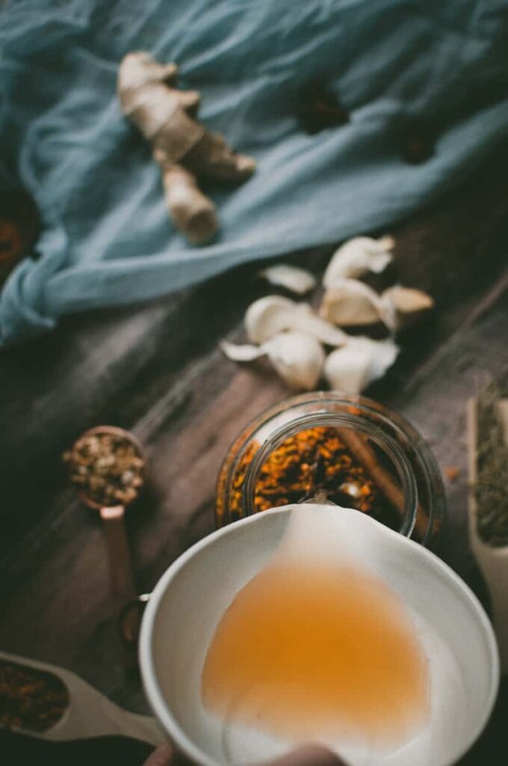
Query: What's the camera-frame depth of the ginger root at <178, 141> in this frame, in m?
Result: 0.442 meters
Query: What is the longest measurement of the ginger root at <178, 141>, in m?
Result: 0.093 meters
